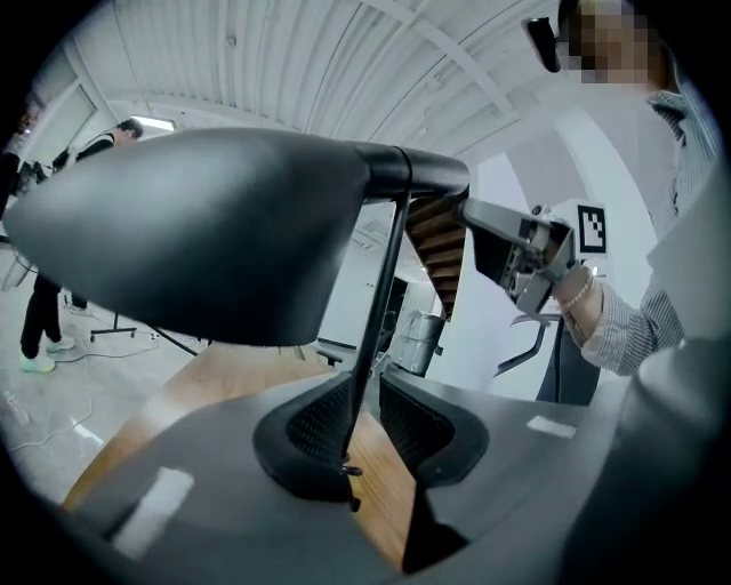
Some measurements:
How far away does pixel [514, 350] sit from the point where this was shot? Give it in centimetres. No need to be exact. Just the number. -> 95
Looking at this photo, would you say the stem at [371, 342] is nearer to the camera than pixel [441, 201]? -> yes
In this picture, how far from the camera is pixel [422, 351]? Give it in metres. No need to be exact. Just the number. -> 2.34
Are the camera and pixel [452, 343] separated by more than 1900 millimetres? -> no
